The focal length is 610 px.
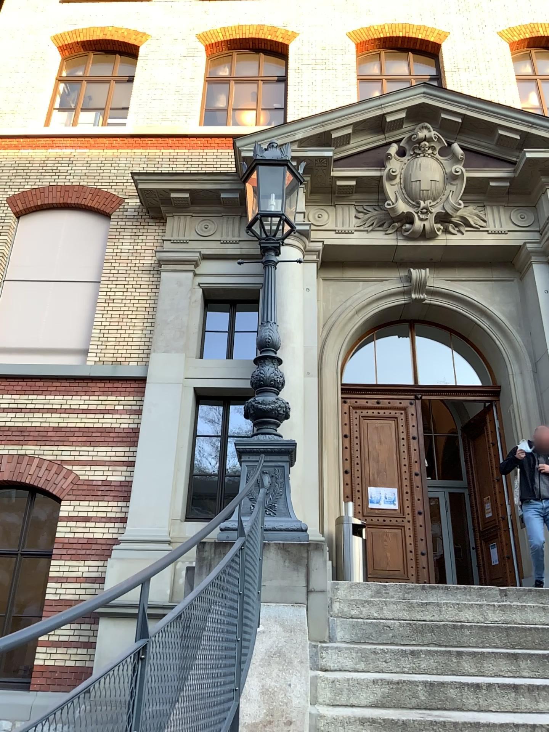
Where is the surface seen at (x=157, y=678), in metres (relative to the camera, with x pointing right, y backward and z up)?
(-0.34, -1.80, -0.95)

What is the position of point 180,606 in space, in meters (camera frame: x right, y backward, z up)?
(-0.32, -2.08, -0.85)

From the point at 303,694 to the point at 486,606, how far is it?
1794mm

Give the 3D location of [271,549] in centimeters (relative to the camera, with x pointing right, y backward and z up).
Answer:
(-1, -402, -126)

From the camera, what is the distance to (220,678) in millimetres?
2352

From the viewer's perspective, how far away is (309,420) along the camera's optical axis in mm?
4859

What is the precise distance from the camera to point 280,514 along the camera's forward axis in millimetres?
4387

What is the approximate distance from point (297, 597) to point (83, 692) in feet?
8.36

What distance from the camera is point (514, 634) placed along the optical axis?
379 cm

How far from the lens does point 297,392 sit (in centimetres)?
495

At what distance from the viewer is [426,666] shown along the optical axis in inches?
132

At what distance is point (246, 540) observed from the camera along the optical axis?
9.25 ft

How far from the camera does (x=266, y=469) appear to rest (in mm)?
4438

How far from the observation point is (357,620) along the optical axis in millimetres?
3918
